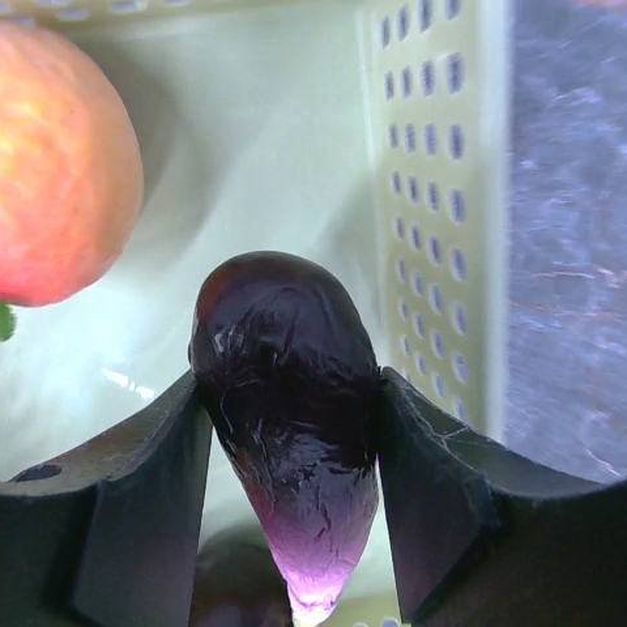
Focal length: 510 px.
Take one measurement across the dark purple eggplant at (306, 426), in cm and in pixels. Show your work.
Physical size ≈ 4.2 cm
Endpoints: (230, 460), (380, 395)
Apparent size = √((380 − 230)² + (460 − 395)²) = 163 px
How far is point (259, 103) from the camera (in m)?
0.176
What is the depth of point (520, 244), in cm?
20.4
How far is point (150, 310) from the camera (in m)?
0.198
